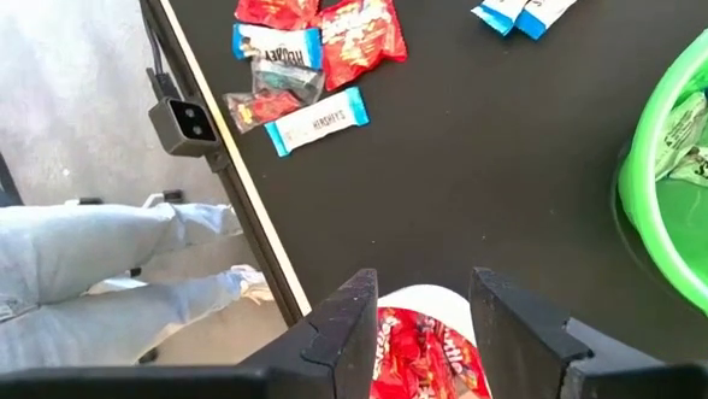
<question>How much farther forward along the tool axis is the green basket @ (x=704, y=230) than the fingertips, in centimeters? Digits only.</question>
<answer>17.2</answer>
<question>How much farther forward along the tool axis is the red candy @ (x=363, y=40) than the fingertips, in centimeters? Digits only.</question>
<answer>27.2</answer>
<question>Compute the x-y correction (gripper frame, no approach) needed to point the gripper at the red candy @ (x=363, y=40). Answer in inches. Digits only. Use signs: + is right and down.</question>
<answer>-1.5, -3.2</answer>
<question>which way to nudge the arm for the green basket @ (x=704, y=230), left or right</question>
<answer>right</answer>
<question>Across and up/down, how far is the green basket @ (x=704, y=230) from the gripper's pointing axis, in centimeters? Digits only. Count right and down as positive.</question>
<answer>22.2, 5.5</answer>
